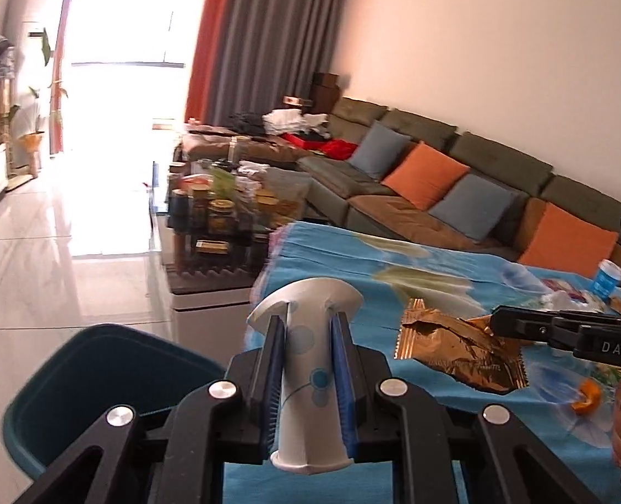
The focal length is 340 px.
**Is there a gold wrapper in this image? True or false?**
True

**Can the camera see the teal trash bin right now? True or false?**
True

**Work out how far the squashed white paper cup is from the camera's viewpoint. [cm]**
Roughly 11.0 cm.

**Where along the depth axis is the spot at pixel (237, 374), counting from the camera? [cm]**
Maybe 9.1 cm.

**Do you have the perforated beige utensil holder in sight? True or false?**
False

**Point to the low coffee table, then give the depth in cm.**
(213, 277), 94.1 cm

